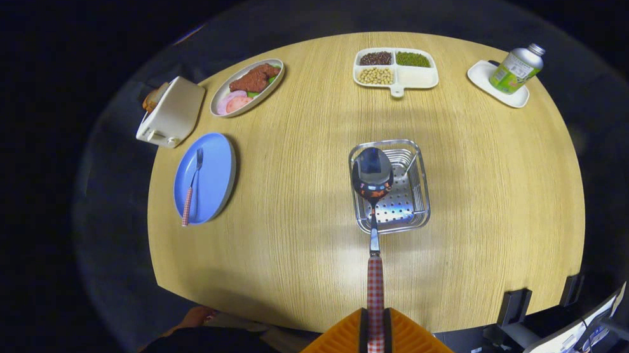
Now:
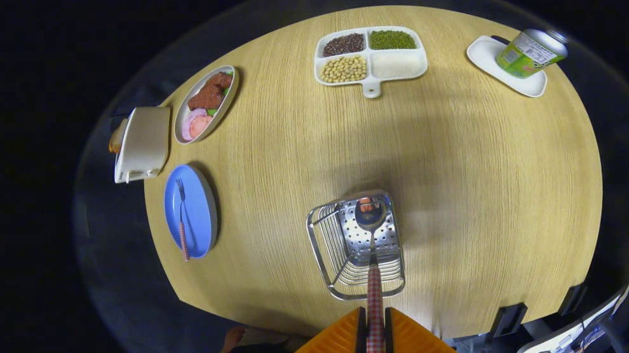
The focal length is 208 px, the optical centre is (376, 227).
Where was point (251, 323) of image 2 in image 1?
[234, 312]
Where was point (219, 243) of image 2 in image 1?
[226, 211]
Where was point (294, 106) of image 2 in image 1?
[332, 99]
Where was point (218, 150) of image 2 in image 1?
[252, 126]
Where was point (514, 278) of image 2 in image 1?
[515, 260]
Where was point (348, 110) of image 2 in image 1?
[375, 106]
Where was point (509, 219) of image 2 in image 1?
[504, 200]
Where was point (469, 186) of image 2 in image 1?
[469, 170]
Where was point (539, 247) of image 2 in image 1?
[533, 229]
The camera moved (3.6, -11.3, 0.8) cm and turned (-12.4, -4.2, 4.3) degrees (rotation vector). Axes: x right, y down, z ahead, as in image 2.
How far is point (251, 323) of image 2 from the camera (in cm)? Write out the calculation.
Match in image 1: (234, 312)
Lens distortion: too large to triangulate
Depth ≈ 38.2 cm
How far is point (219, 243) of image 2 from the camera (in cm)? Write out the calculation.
Match in image 1: (226, 211)
Lens distortion: too large to triangulate
Depth ≈ 31.7 cm
